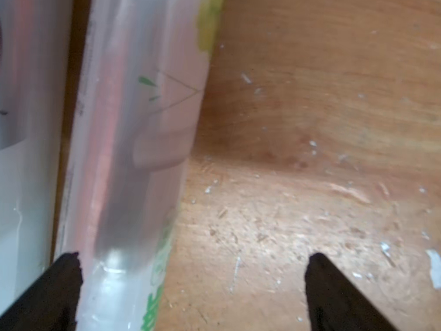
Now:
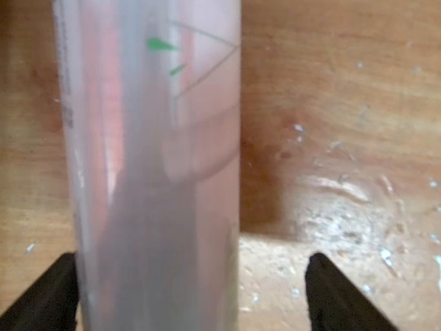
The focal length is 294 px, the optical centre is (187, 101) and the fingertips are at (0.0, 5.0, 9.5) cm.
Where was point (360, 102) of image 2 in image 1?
[361, 124]
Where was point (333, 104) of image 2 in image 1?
[340, 125]
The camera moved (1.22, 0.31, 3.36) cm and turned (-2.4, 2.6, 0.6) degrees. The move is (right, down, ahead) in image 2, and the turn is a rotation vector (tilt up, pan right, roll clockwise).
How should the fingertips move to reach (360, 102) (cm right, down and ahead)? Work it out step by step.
Match in image 1: (361, 124)
Lens distortion: small
With the camera's turn undone = (361, 124) rotated by (2.4, -2.6, -0.6) degrees = (343, 110)
Shift in x = 343 - 360 = -17 px
Pixels from centre = 343 - 187 = 156 px
Depth = (focal length * move right - pixels from centre * move ahead) / shift = (294 * 1.22 - 156 * 3.36) / (-17) = (358.68 - 524.16) / (-17) = -165.48 / (-17) = 9.7 cm
Right of the camera = (x - centre x) * depth / focal length = (360 - 187) * 9.7 / 294 = 5.7 cm
Down from the camera = (y - centre y) * depth / focal length = (102 - 101) * 9.7 / 294 = 0.0 cm
Offset = (right, down, depth) - fingertips = (5.7, 0.0, 9.7) - (0.0, 5.0, 9.5) = (5.7, -5.0, 0.2) cm
Would closing now pinch that exact spot? no
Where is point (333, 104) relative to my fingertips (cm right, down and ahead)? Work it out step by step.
Match in image 1: (340, 125)
Lens distortion: small
With the camera's turn undone = (340, 125) rotated by (2.4, -2.6, -0.6) degrees = (323, 111)
Shift in x = 323 - 333 = -10 px
Pixels from centre = 323 - 187 = 136 px
Depth = (focal length * move right - pixels from centre * move ahead) / shift = (294 * 1.22 - 136 * 3.36) / (-10) = (358.68 - 456.96) / (-10) = -98.28 / (-10) = 9.8 cm
Right of the camera = (x - centre x) * depth / focal length = (333 - 187) * 9.8 / 294 = 4.9 cm
Down from the camera = (y - centre y) * depth / focal length = (104 - 101) * 9.8 / 294 = 0.1 cm
Offset = (right, down, depth) - fingertips = (4.9, 0.1, 9.8) - (0.0, 5.0, 9.5) = (4.9, -4.9, 0.3) cm
Would closing now pinch that exact spot? no
